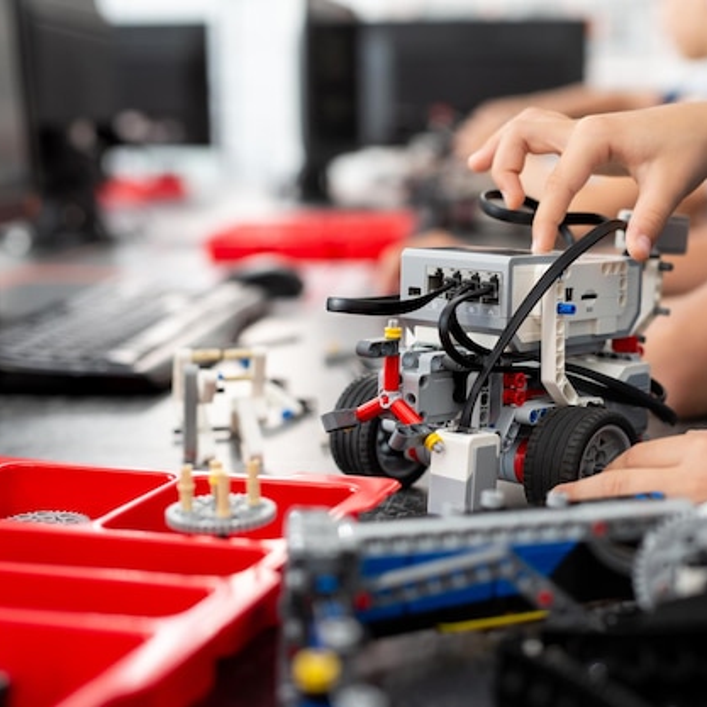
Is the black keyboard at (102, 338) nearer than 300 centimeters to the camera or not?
yes
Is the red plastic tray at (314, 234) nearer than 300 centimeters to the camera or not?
yes
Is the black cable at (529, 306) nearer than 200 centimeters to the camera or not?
yes
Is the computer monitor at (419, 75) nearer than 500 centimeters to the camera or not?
yes
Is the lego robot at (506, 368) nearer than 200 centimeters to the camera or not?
yes
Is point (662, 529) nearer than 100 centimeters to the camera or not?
yes
